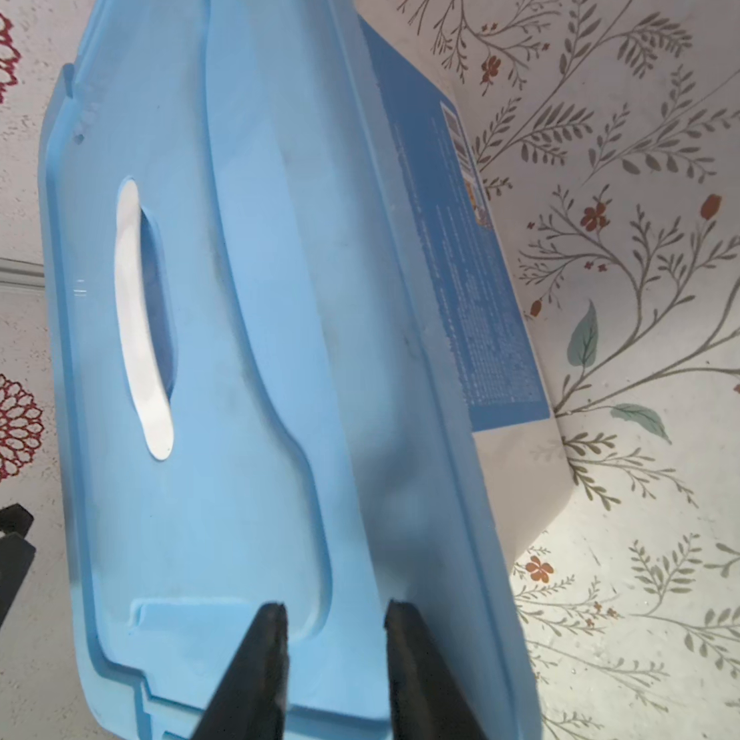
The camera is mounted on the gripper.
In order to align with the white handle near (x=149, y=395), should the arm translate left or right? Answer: left
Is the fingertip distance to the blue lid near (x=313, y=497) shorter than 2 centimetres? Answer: No.
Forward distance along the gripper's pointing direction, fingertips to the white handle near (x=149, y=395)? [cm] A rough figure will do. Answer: 10
